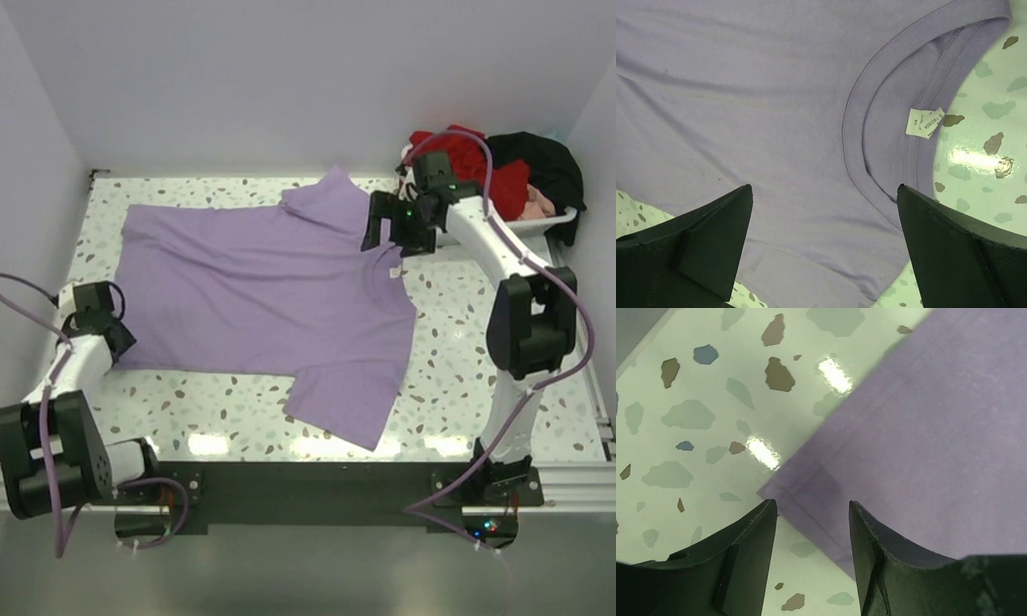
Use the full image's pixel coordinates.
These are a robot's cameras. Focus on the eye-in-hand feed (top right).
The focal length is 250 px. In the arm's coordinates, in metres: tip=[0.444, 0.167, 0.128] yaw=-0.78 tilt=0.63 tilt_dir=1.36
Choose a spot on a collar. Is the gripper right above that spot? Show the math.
Collar: at (885, 128)
Where the gripper would land: (868, 138)
Error right in the image ≈ 0.016 m
Error up in the image ≈ 0.012 m
Image right, in the arm's axes = (cos(yaw), sin(yaw)) = (cos(-0.78), sin(-0.78)) = (0.711, -0.703)
Image up, in the arm's axes = (-sin(yaw), cos(yaw)) = (0.703, 0.711)
Move = error right × image right + error up × image up = 0.016 × (0.711, -0.703) + 0.012 × (0.703, 0.711) = (0.020, -0.003) m
Target = tip + move = (0.444, 0.167) + (0.020, -0.003) = (0.464, 0.164) m
Length of the move = √(0.020² + (-0.003)²) = 0.02022 m
Lined up (within 0.02 m)? 0.02022 ≥ 0.02, so no
